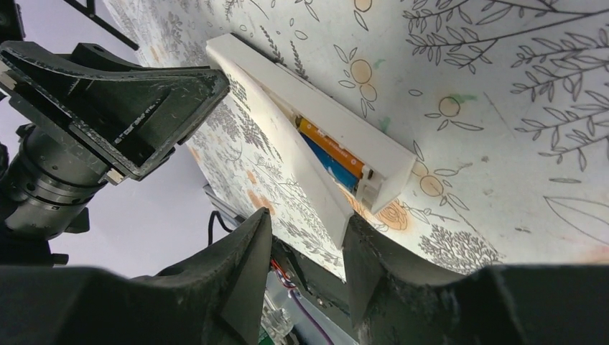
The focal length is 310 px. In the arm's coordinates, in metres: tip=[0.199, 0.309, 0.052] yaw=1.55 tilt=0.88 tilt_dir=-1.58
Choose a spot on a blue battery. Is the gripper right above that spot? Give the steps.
Blue battery: at (343, 176)
Where the gripper would land: (316, 206)
Gap right in the image ≈ 0.001 m
Gap up in the image ≈ 0.012 m
Image right, in the arm's axes = (cos(yaw), sin(yaw)) = (cos(1.55), sin(1.55)) = (0.021, 1.000)
Image up, in the arm's axes = (-sin(yaw), cos(yaw)) = (-1.000, 0.021)
Move = gap right · image right + gap up · image up = 0.001 · (0.021, 1.000) + 0.012 · (-1.000, 0.021) = (-0.012, 0.001) m
Target = tip + move = (0.199, 0.309) + (-0.012, 0.001) = (0.187, 0.310) m
Length of the move = √((-0.012)² + 0.001²) = 0.012 m
Lined up (within 0.02 m)? 0.012 < 0.02, so yes
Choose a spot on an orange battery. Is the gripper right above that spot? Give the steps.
Orange battery: at (339, 154)
Where the gripper would land: (316, 206)
Gap right in the image ≈ -0.005 m (measured parallel to the ground, though from here the point appears right of the landing spot)
Gap up in the image ≈ 0.021 m
Image right, in the arm's axes = (cos(yaw), sin(yaw)) = (cos(1.55), sin(1.55)) = (0.021, 1.000)
Image up, in the arm's axes = (-sin(yaw), cos(yaw)) = (-1.000, 0.021)
Move = gap right · image right + gap up · image up = -0.005 · (0.021, 1.000) + 0.021 · (-1.000, 0.021) = (-0.021, -0.005) m
Target = tip + move = (0.199, 0.309) + (-0.021, -0.005) = (0.178, 0.304) m
Length of the move = √((-0.021)² + (-0.005)²) = 0.022 m
Lined up (within 0.02 m)? 0.022 ≥ 0.02, so no
